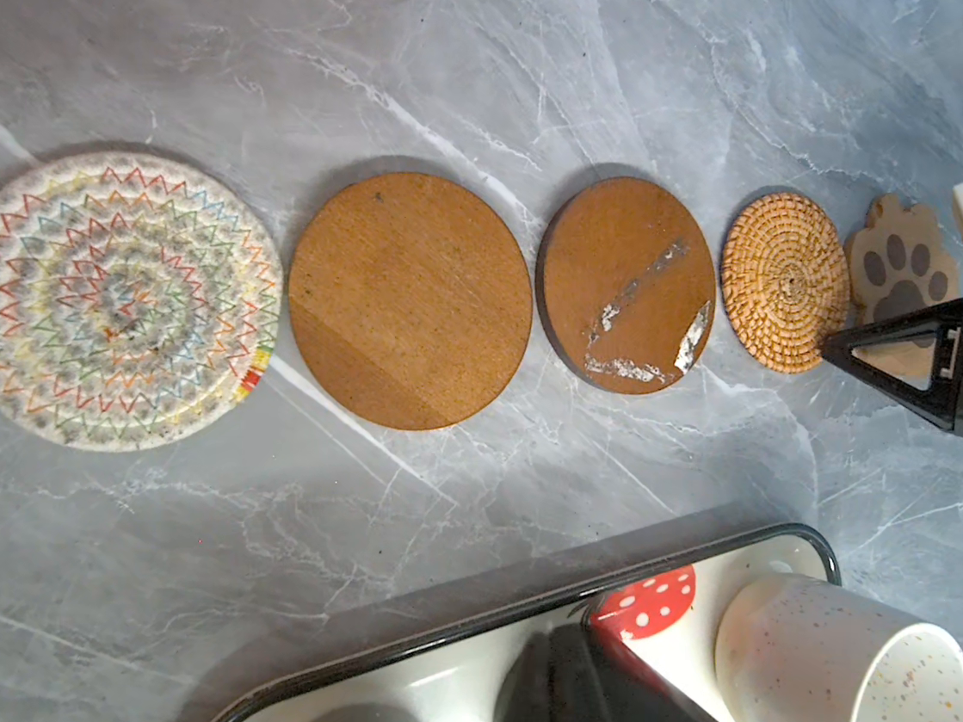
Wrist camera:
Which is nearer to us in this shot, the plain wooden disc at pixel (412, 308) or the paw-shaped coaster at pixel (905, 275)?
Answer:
The plain wooden disc.
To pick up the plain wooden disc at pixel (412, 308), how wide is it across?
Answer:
4 in.
